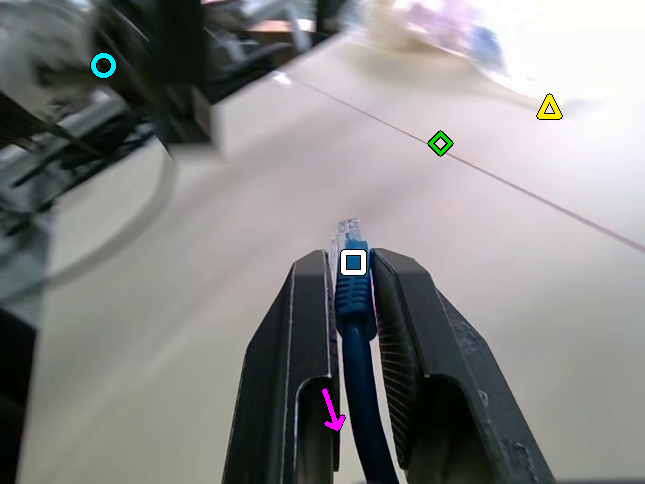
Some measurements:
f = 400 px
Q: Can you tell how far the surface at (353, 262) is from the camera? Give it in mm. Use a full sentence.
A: Relative to the camera, the surface at (353, 262) sits at a depth of 95 mm.
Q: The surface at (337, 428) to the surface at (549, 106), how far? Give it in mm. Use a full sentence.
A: A string stretched from the surface at (337, 428) to the surface at (549, 106) would measure 370 mm.
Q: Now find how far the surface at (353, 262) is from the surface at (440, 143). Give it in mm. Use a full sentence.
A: The real-world distance between the surface at (440, 143) and the surface at (353, 262) is approximately 295 mm.
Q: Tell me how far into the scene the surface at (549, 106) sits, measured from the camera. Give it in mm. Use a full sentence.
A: The camera sees the surface at (549, 106) at a depth of 340 mm.
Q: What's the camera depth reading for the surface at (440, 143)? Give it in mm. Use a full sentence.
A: Judging by eye, the surface at (440, 143) is 355 mm from the camera.
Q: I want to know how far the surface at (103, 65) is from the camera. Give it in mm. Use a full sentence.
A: The camera is separated from the surface at (103, 65) by 209 mm.
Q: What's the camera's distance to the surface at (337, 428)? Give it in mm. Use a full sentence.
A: The camera sees the surface at (337, 428) at a depth of 63 mm.
